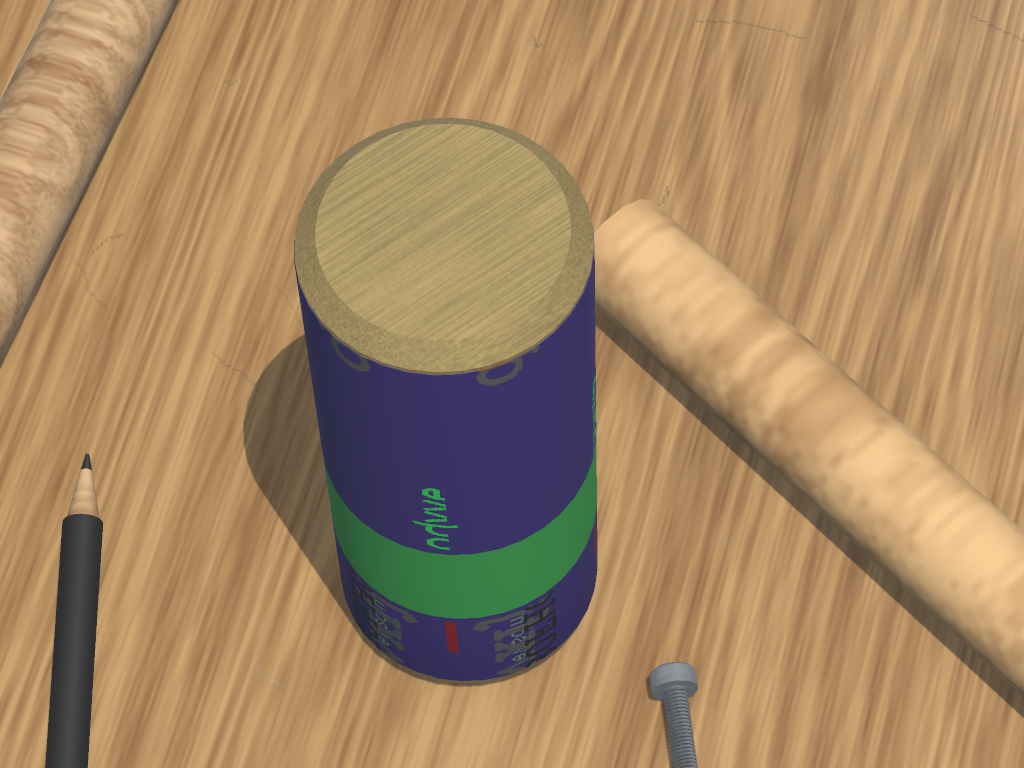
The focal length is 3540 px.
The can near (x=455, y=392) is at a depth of 0.618 metres.
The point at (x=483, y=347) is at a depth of 0.611 metres.
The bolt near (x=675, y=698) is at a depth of 0.715 metres.
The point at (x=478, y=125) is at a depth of 0.634 metres.
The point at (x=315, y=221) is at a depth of 0.623 metres.
